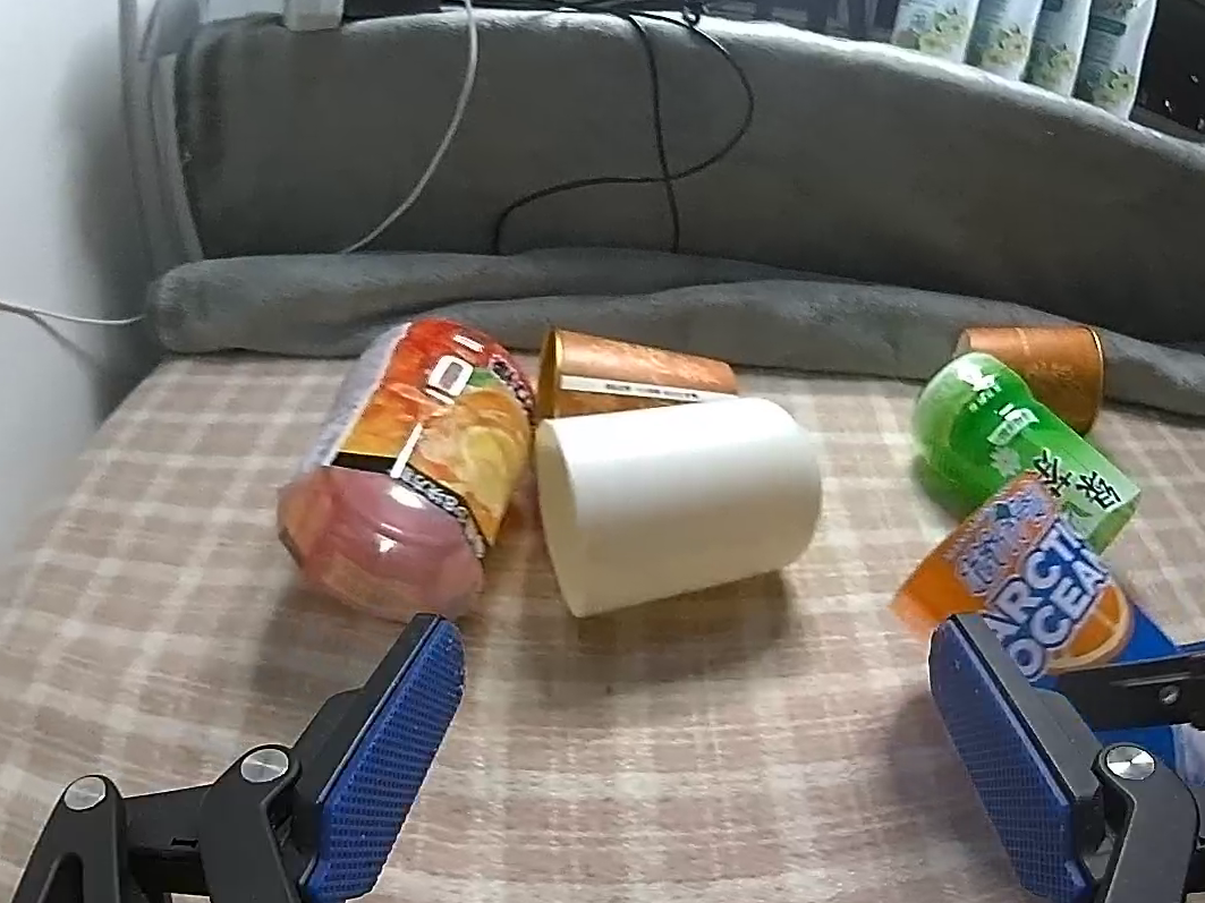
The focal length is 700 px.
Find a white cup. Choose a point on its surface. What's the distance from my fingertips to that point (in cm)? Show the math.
Where the fingertips would meet: pixel (696, 616), depth ≈ 13.1 cm
White cup: pixel (663, 501), depth ≈ 22.5 cm
Forward = object depth - fingertip depth = 22.5 - 13.1 = 9.4 cm
Right of the fingertips ≈ -1.1 cm
Down from the fingertips ≈ -1.3 cm
Total distance = √(forward² + right² + down²) = √(9.4² + (-1.1)² + (-1.3)²) = 9.6 cm
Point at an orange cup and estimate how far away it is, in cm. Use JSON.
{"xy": [1060, 358], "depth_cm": 36.0}
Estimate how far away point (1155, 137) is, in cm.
38.7
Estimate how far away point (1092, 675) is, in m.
0.152
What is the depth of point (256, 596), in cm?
22.7
